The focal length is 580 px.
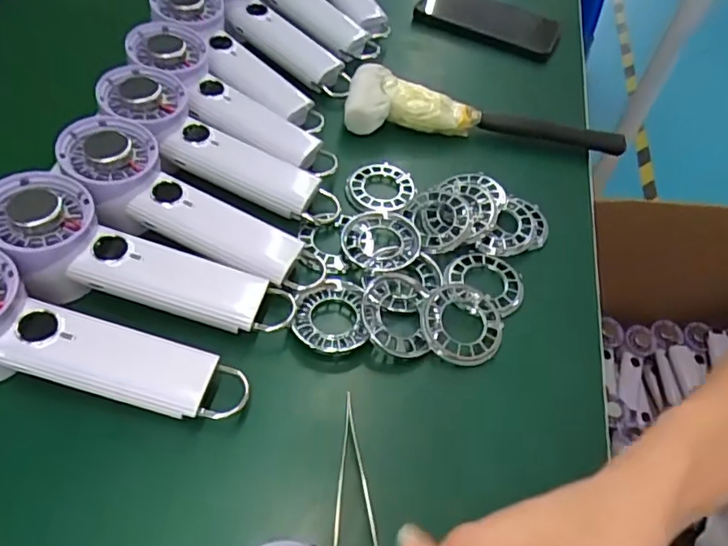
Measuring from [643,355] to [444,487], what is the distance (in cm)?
98.2

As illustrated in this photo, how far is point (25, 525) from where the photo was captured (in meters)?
0.40

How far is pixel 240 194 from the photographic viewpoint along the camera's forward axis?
44.4 cm

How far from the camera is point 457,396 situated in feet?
1.28

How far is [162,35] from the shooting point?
0.47m

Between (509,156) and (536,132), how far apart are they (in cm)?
3.4

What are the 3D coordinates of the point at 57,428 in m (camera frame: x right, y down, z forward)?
(-0.218, 0.110, 0.409)

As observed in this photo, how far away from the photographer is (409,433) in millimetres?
398

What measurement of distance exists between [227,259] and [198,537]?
0.20 m

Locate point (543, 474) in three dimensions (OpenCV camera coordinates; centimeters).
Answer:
(12.7, 14.2, 40.4)

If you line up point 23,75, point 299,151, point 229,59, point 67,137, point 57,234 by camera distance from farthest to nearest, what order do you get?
point 23,75
point 229,59
point 299,151
point 67,137
point 57,234

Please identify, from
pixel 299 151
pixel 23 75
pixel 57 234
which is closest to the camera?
pixel 57 234

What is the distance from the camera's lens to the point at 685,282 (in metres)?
1.06

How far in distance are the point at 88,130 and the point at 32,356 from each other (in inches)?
6.45

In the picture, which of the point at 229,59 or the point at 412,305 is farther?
the point at 229,59

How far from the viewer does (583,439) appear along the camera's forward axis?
1.300 feet

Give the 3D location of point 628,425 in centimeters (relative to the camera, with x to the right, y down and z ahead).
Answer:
(50.9, 29.3, 110.1)

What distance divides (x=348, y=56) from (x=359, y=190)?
18.9 cm

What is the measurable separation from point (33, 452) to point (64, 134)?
22.3 cm

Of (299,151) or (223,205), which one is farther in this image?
(299,151)

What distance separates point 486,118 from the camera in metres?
0.54

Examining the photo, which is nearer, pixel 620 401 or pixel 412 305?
pixel 412 305

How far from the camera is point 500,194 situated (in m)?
0.47
